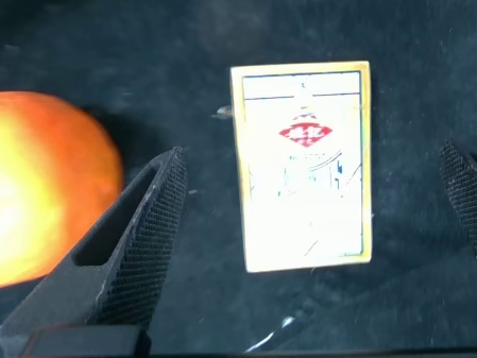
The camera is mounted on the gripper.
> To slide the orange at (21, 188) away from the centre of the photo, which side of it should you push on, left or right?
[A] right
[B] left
[A] right
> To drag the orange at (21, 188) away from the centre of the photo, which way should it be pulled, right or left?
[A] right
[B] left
[B] left
